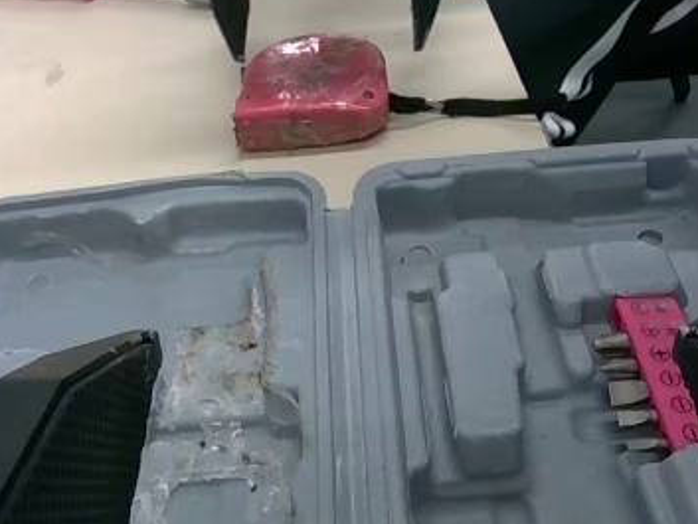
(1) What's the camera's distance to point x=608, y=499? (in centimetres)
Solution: About 17.8 centimetres.
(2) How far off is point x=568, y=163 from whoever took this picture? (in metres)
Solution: Looks like 0.240 metres.
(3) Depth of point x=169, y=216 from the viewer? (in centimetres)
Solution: 26.0 centimetres from the camera.
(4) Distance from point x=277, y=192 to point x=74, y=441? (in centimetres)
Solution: About 18.6 centimetres apart.
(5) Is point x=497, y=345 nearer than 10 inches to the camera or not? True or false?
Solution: True.
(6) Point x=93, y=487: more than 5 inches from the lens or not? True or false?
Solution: False.
